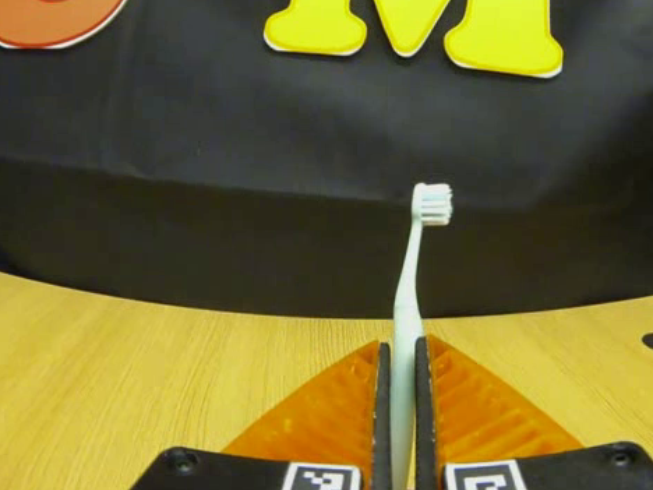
<question>What's the camera depth reading for the spot at pixel (x=522, y=232)? I need it in centimetres.</question>
<answer>49.8 cm.</answer>
<question>Is the gap between the camera and the spot at pixel (x=293, y=374) smaller than 56 cm? True or false?</question>
<answer>True.</answer>
<question>am i right that the spot at pixel (x=634, y=413) is further from camera than the spot at pixel (x=454, y=398)
True or false?</question>
<answer>True.</answer>
<question>Give the depth of the spot at pixel (x=127, y=112) relative to the camera. I need it in centimetres.</question>
<answer>44.5 cm.</answer>
<question>How far would I have to move to get from the spot at pixel (x=522, y=232) to the spot at pixel (x=127, y=112) in a straight line? I need it in centimetres.</question>
<answer>48.6 cm.</answer>
